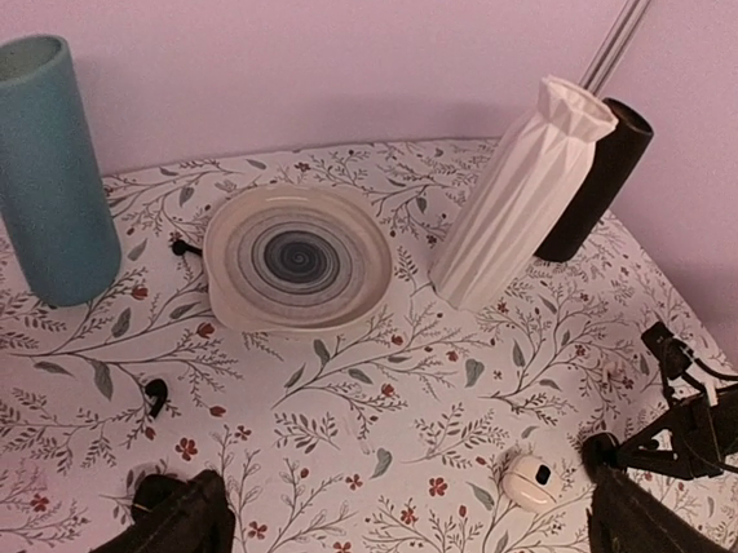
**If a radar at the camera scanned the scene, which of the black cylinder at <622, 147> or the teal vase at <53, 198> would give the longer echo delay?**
The black cylinder

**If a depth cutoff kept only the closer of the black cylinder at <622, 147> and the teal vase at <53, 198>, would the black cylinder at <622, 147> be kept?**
No

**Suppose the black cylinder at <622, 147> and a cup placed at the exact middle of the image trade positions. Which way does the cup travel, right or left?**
Right

